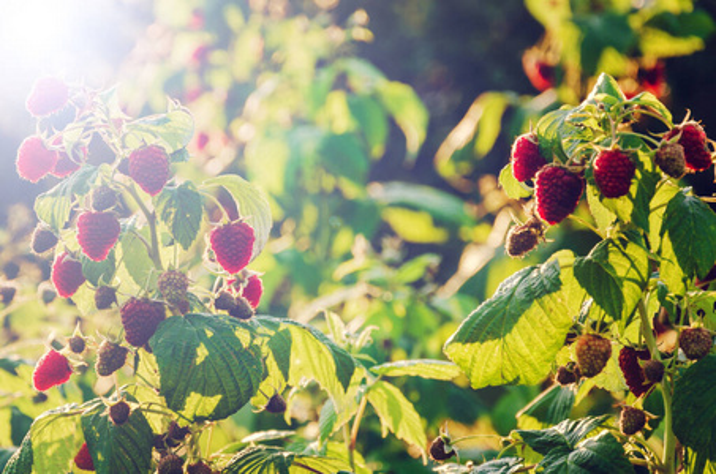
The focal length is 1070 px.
As far as I can tell, the dark red raspberry at (557,193) is 40.7 cm from the camera.
The camera depth at the green leaf at (514,329) is 43.1 cm.
Seen from the camera, the spot at (674,221) lies at a depth of 41.0 cm.
The direct distance between the green leaf at (514,329) and the dark red raspberry at (557,193) works out to 6.0 cm.
From the viewpoint of this photo, the spot at (693,335) is 40.7 cm away.
The spot at (538,308) sits 42.3 cm from the camera.
From the lens, the spot at (689,231) is about 40.5 cm away.
